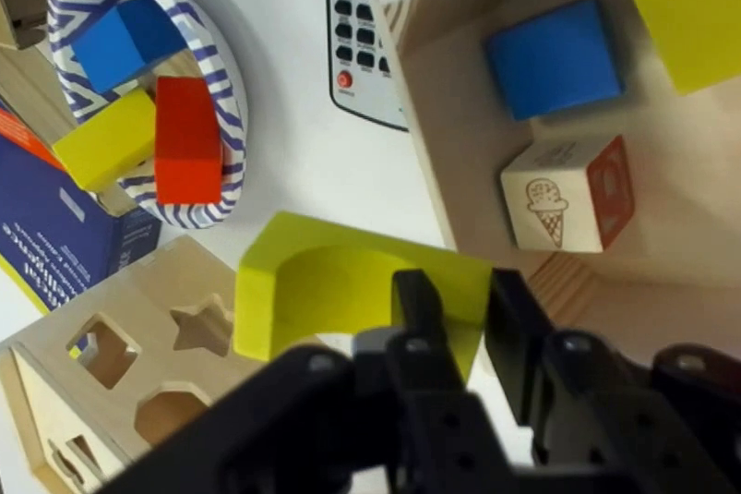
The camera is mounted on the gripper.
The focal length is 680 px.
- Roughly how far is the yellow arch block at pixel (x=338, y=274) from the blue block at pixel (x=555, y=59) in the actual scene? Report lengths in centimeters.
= 9.9
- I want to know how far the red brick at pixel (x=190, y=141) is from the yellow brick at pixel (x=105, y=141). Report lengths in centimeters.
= 8.9
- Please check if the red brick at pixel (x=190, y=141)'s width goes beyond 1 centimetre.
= yes
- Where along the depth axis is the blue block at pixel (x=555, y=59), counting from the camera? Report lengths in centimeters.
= 21.1
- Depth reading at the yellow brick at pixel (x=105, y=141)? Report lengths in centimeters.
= 37.8
